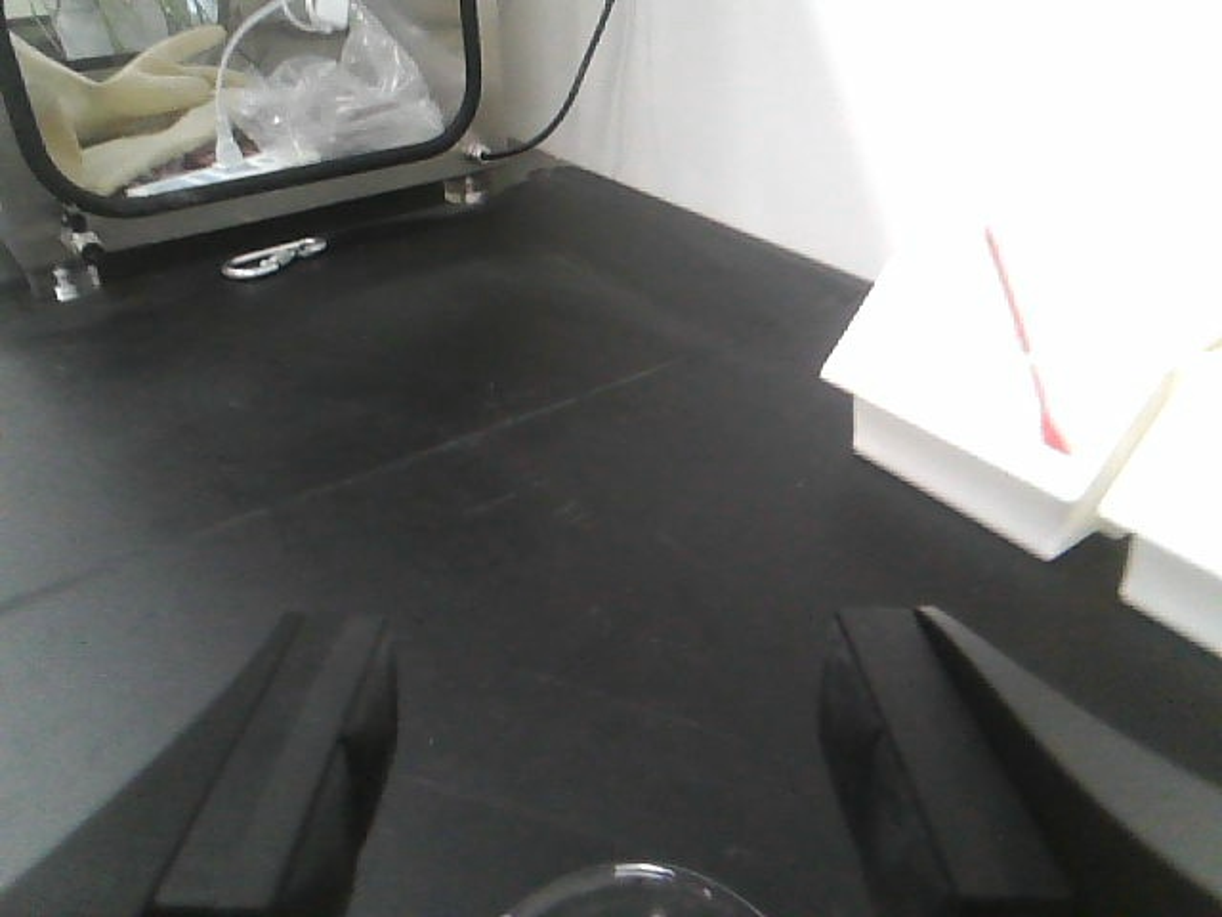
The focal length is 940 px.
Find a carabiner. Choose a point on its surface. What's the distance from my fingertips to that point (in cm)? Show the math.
Where the fingertips would meet: at (613, 666), depth ≈ 12.0 cm
Carabiner: at (268, 256), depth ≈ 85.1 cm
Forward = object depth − fingertip depth = 85.1 − 12.0 = 73.1 cm
Right of the fingertips ≈ -31.1 cm
Down from the fingertips ≈ -18.9 cm
Straight-line distance = √(forward² + right² + down²) = √(73.1² + (-31.1)² + (-18.9)²) = 81.7 cm
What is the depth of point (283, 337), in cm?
72.3
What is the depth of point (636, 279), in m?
0.813
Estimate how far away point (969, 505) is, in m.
0.508
